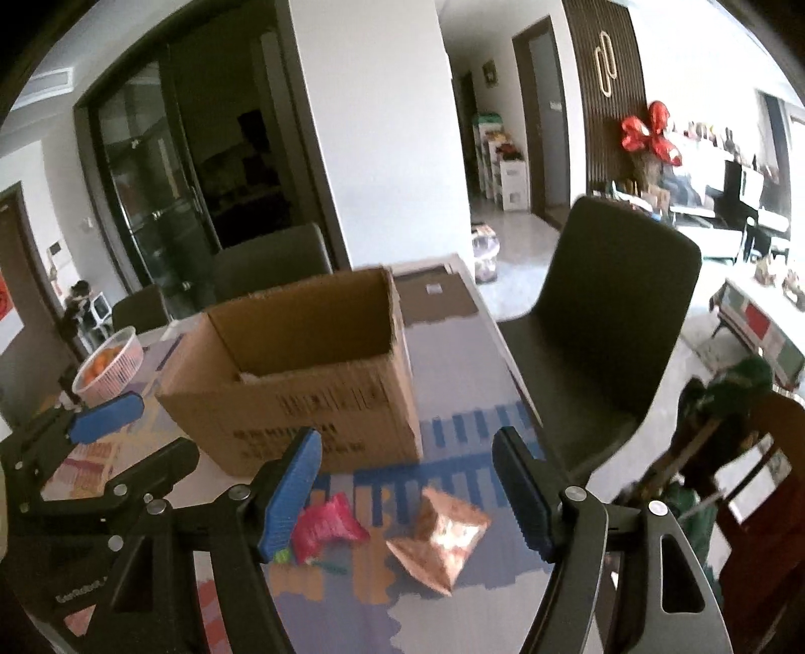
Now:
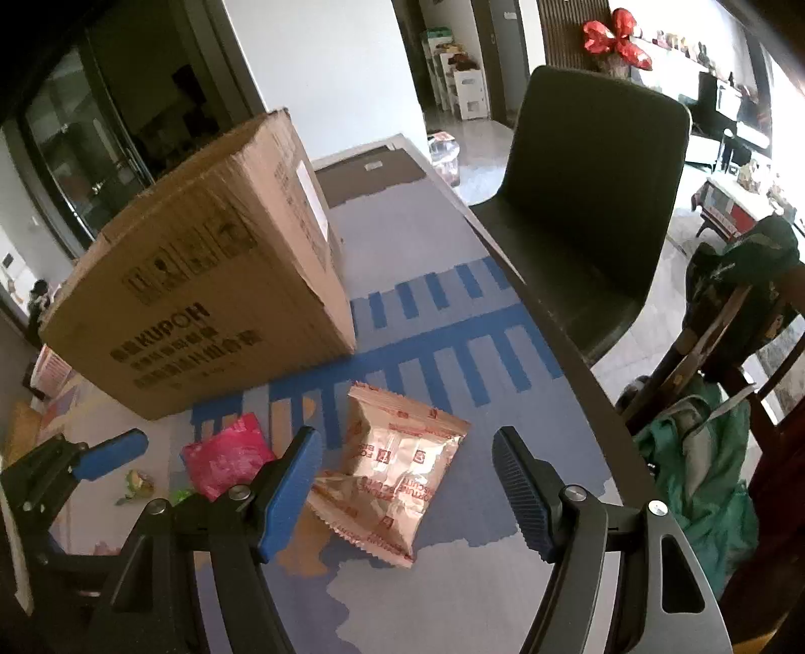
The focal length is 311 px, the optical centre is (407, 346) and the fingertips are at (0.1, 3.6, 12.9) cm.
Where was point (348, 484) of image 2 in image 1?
[425, 546]
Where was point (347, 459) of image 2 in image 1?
[423, 532]
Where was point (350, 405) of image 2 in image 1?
[423, 500]
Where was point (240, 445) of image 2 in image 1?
[338, 515]
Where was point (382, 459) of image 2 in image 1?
[443, 533]
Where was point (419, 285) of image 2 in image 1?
[469, 417]
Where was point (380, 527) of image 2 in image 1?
[438, 572]
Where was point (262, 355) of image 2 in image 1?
[359, 457]
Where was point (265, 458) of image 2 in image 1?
[353, 526]
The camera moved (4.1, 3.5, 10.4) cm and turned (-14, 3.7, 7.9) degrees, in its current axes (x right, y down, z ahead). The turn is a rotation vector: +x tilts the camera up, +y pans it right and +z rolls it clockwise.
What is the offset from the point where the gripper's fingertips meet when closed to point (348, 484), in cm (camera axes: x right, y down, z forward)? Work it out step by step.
Match in image 1: (425, 546)
Lens distortion: too large to triangulate
Estimated depth ≈ 12.2 cm
Right of the camera ≈ -2.5 cm
Down from the camera ≈ 5.9 cm
Offset = (right, down, depth) − fingertips = (-2.5, 5.9, 12.2) − (0.1, 3.6, 12.9) = (-2.6, 2.3, -0.7) cm
If I closed now, would that point be between the fingertips? no
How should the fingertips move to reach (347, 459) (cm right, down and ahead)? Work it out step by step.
Match in image 1: (423, 532)
Lens distortion: too large to triangulate
Estimated depth ≈ 13.5 cm
Right of the camera ≈ -2.7 cm
Down from the camera ≈ 5.2 cm
Offset = (right, down, depth) − fingertips = (-2.7, 5.2, 13.5) − (0.1, 3.6, 12.9) = (-2.8, 1.6, 0.6) cm
If I closed now, would that point be between the fingertips? maybe
